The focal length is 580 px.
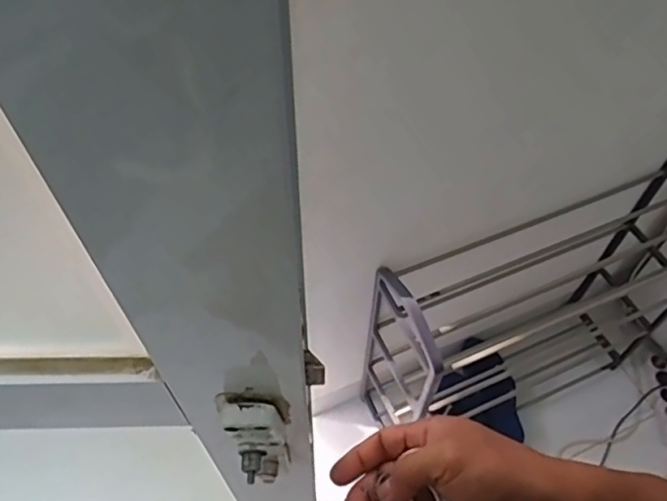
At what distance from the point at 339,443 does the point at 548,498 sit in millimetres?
1079

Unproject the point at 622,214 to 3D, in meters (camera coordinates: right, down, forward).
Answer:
(0.559, -0.069, 1.111)

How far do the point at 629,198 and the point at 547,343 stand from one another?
499mm

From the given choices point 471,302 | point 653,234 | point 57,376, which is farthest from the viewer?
point 471,302

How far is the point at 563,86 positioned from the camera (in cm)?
138.6

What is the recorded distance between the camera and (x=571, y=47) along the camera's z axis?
128.2 centimetres

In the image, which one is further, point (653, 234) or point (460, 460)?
point (653, 234)

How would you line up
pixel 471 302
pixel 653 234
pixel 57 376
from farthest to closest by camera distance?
pixel 471 302 > pixel 653 234 > pixel 57 376

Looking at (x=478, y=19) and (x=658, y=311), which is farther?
(x=478, y=19)

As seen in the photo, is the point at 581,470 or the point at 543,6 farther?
the point at 543,6

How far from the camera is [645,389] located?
1.404 meters

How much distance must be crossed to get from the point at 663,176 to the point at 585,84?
1.219 ft

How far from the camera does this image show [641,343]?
1.407m

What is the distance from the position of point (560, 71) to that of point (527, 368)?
73.1 centimetres

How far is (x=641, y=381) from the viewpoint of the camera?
1411 mm

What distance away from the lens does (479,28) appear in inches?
57.99

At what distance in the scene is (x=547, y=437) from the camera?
138.3cm

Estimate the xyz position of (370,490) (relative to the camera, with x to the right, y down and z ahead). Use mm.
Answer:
(24, 156, 377)

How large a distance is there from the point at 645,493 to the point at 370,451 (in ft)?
0.543

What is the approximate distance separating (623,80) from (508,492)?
1099mm

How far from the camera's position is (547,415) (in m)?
1.409

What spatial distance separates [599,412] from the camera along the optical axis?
1404 millimetres

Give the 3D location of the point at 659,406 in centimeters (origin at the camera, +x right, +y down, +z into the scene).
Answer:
(77.7, 37.1, 137.1)
